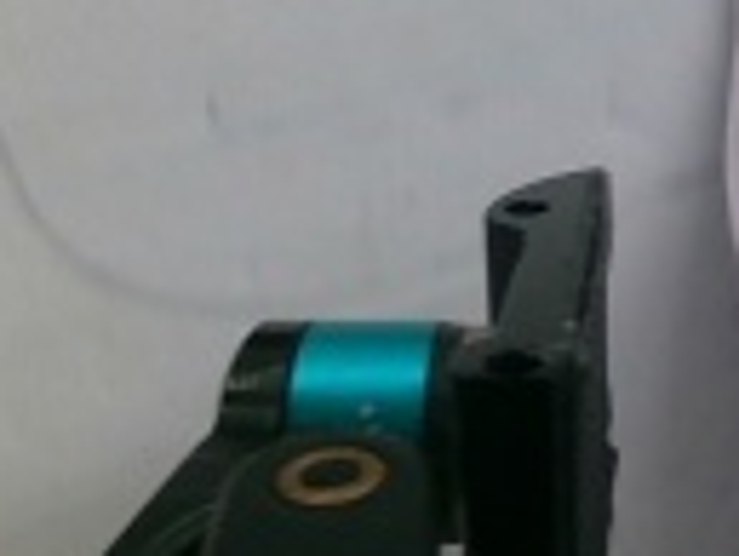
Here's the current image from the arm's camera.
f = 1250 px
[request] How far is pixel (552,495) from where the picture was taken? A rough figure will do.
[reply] approximately 3 in
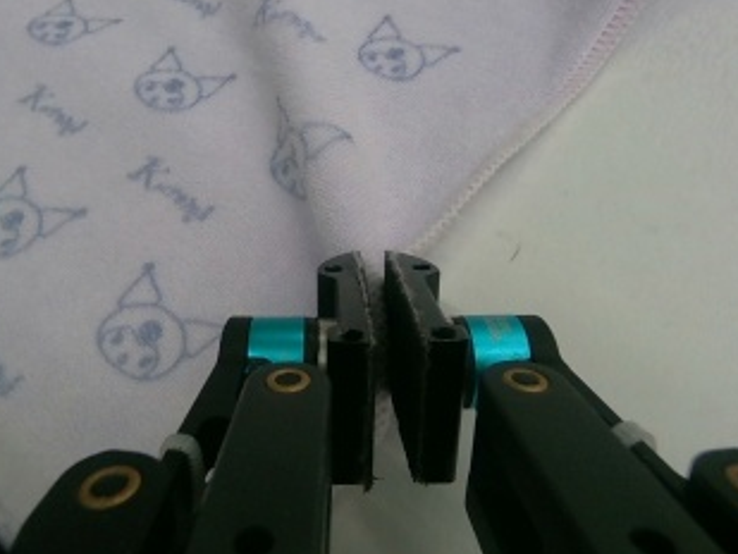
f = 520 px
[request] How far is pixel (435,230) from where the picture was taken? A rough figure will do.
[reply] approximately 5 in
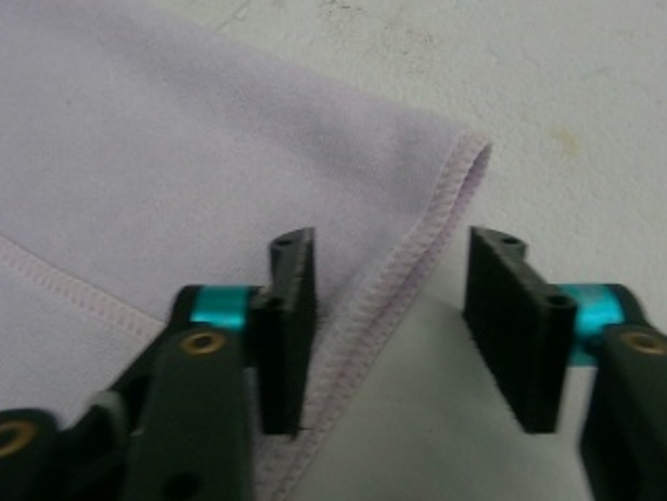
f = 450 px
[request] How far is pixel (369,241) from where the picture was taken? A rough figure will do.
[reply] approximately 4 in
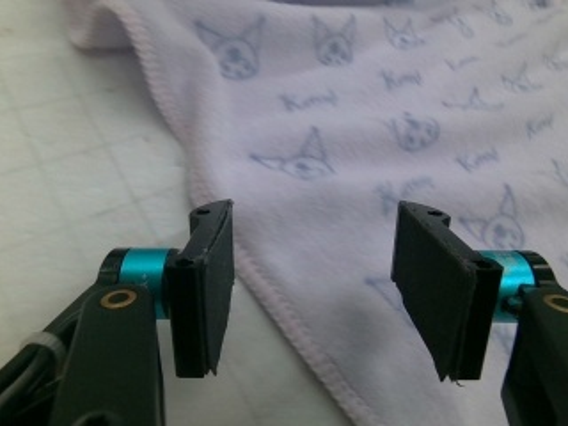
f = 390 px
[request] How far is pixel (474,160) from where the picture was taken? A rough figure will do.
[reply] approximately 7 in
